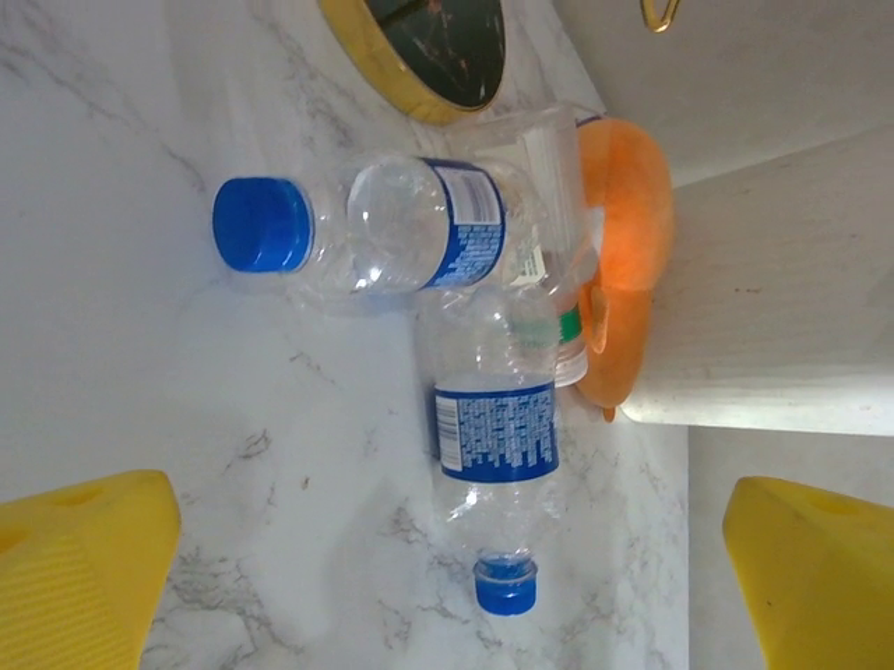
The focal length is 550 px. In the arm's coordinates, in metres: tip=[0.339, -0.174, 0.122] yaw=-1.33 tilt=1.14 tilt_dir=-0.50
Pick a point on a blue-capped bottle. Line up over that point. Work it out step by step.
Blue-capped bottle: at (379, 231)
Spot straight below the gripper: (133, 477)
Error right in the image ≈ 0.051 m
Error up in the image ≈ 0.084 m
Image right, in the arm's axes = (cos(yaw), sin(yaw)) = (cos(-1.33), sin(-1.33)) = (0.238, -0.971)
Image up, in the arm's axes = (-sin(yaw), cos(yaw)) = (0.971, 0.238)
Move = error right × image right + error up × image up = 0.051 × (0.238, -0.971) + 0.084 × (0.971, 0.238) = (0.094, -0.030) m
New position = tip + move = (0.339, -0.174) + (0.094, -0.030) = (0.433, -0.204) m
Length of the move = √(0.094² + (-0.030)²) = 0.099 m
Already lined up (within 0.02 m)? 0.099 ≥ 0.02, so no
